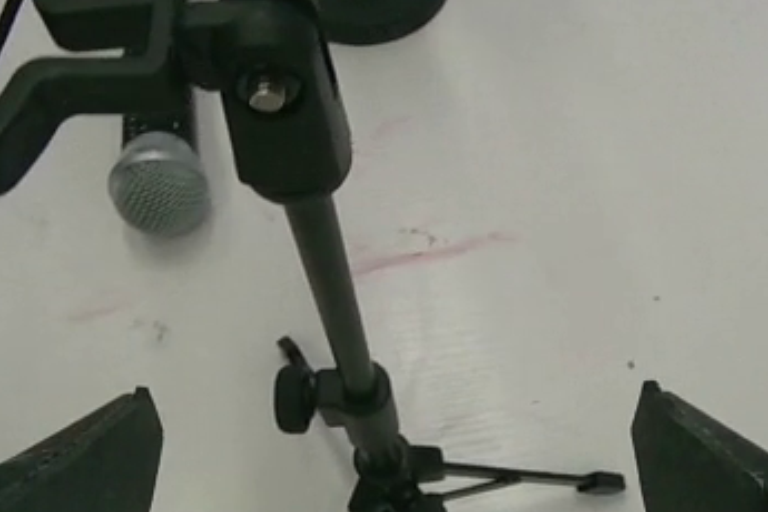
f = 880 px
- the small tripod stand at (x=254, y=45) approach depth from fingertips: 3.3 centimeters
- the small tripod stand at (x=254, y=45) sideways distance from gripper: left: 2.0 centimeters
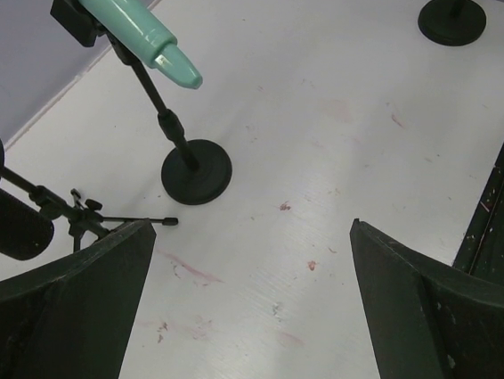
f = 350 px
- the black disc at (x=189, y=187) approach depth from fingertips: 25.4 centimeters
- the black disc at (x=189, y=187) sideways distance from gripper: left: 10.9 centimeters
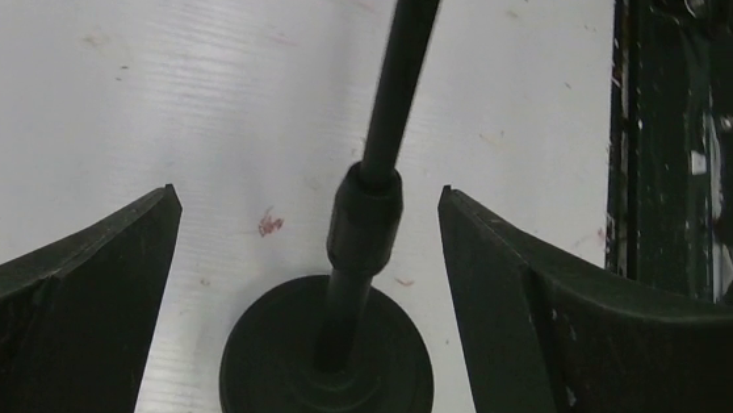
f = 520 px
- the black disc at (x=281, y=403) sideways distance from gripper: left: 1.8 centimeters
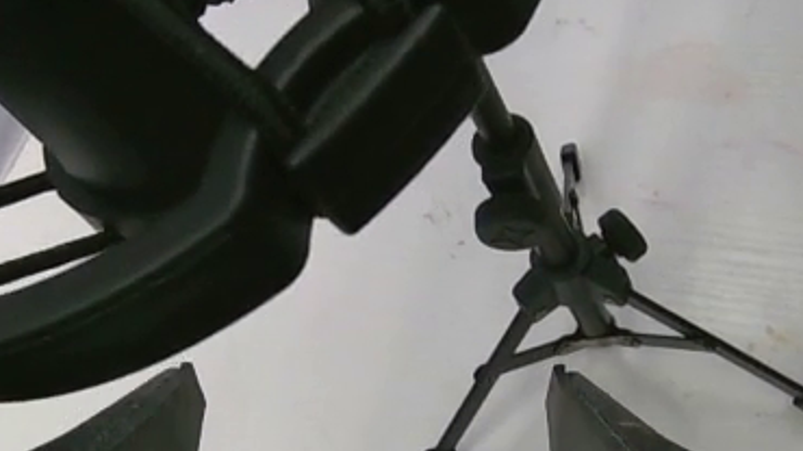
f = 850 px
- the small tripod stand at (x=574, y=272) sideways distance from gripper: right: 6.5 centimeters
